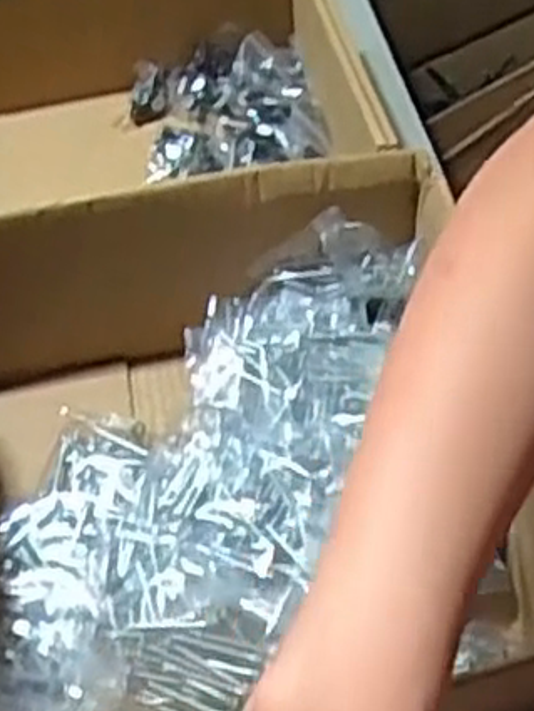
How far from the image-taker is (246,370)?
56.7 cm

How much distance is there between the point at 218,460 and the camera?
0.55m

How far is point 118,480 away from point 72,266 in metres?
0.11

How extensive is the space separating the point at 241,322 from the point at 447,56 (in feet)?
2.79

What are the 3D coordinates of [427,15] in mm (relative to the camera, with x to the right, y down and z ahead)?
(186, -395, 1273)

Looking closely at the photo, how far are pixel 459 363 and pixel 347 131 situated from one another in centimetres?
33.8

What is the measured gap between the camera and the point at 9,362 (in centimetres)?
62.8

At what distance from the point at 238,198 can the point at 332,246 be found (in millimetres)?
55

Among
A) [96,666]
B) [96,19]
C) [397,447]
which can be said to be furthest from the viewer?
[96,19]

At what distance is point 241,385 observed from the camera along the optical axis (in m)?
0.56

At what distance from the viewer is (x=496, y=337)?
39.9 cm

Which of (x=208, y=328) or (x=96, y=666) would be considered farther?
(x=208, y=328)

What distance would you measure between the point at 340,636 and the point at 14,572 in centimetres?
24.5

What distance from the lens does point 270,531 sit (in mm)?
535

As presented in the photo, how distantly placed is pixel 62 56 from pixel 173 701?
440mm

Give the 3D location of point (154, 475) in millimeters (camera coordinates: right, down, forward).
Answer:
(-55, 59, 564)

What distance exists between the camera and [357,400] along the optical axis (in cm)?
53.0

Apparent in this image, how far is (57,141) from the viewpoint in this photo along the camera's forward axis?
0.77 m

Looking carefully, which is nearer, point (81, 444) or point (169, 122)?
point (81, 444)

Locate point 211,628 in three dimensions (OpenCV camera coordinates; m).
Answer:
(-0.024, 0.119, 0.506)

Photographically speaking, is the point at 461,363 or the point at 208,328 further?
the point at 208,328

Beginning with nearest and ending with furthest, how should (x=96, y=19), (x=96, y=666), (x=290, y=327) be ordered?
1. (x=96, y=666)
2. (x=290, y=327)
3. (x=96, y=19)

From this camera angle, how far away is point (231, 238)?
1.951ft
